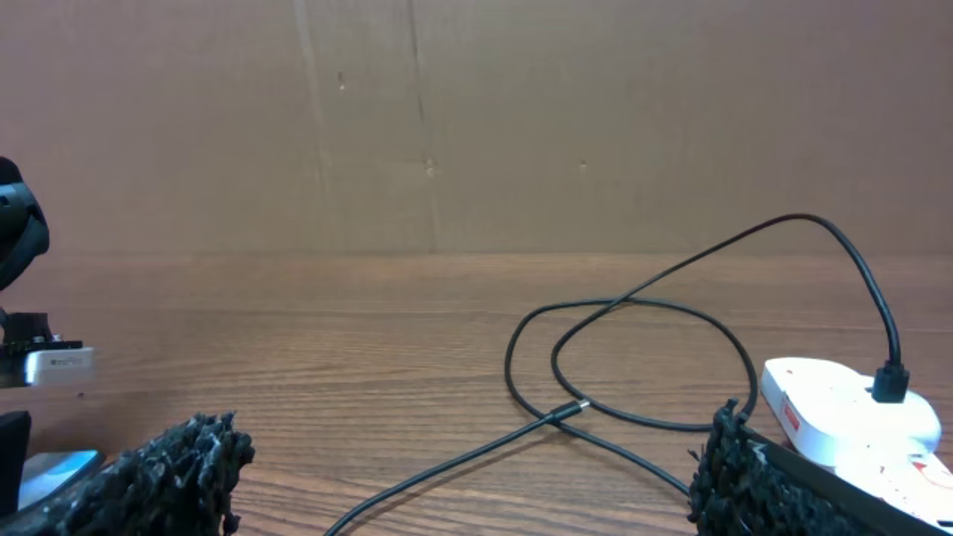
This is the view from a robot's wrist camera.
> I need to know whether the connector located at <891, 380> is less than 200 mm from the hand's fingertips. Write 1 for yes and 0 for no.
0
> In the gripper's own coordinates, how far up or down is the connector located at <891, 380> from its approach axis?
95 mm down
